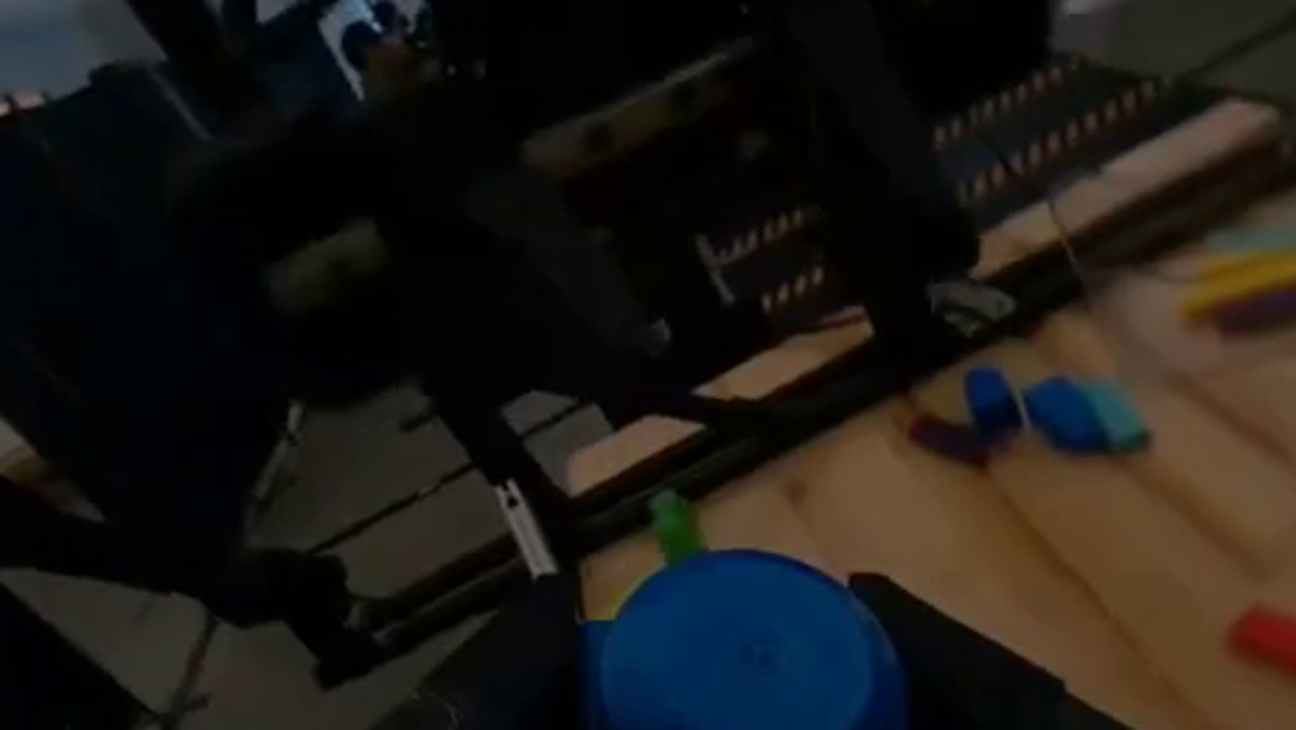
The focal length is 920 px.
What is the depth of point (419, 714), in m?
0.070
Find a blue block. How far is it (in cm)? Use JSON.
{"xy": [991, 397], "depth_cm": 68.3}
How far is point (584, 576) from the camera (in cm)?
82.1
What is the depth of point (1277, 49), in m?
2.679
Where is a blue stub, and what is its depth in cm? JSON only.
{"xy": [747, 675], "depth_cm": 7.9}
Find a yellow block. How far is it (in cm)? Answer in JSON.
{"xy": [1272, 273], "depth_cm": 66.5}
